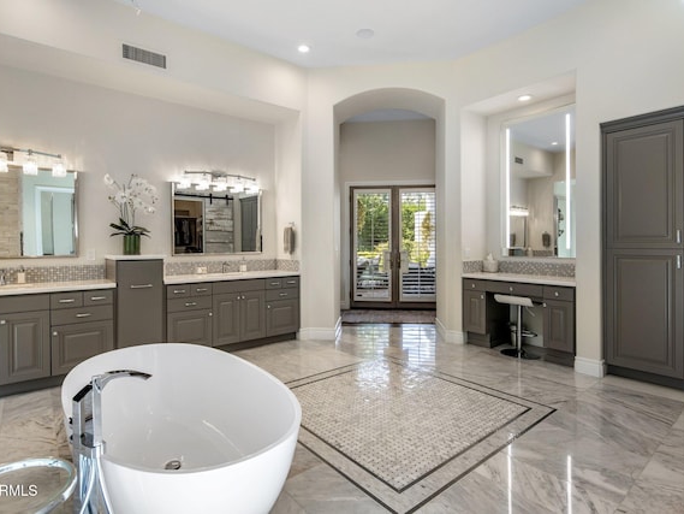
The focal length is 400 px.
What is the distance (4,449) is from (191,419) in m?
1.14

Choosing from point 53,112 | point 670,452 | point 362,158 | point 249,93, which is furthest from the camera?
point 362,158

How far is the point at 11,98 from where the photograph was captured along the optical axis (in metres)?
3.73

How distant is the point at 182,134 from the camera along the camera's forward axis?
4.86 metres

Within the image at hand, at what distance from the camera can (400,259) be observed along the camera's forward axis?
7794 millimetres

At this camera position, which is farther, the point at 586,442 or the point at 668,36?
the point at 668,36

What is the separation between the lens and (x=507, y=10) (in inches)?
155

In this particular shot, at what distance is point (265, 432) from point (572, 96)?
182 inches

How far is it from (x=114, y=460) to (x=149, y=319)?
280 centimetres

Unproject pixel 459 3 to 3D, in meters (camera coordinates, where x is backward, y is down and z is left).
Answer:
(-3.82, -2.42, -1.12)

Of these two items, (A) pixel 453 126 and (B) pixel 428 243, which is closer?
(A) pixel 453 126

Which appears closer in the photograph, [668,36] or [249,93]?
[668,36]

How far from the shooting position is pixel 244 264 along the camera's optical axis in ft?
17.6

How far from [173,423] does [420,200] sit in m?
6.01

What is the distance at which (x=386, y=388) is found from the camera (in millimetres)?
3566

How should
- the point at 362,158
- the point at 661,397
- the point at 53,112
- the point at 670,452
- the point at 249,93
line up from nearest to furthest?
the point at 670,452
the point at 661,397
the point at 53,112
the point at 249,93
the point at 362,158

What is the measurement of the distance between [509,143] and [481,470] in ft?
13.5

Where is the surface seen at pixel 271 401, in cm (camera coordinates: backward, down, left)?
(-224, 81, 40)

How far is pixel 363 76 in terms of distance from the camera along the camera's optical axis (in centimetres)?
512

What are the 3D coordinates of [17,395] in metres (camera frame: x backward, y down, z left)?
(-3.37, 1.18, 2.78)

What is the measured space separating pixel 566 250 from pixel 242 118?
4.36m

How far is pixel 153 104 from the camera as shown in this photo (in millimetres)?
4616

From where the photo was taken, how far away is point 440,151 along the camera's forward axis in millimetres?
5512
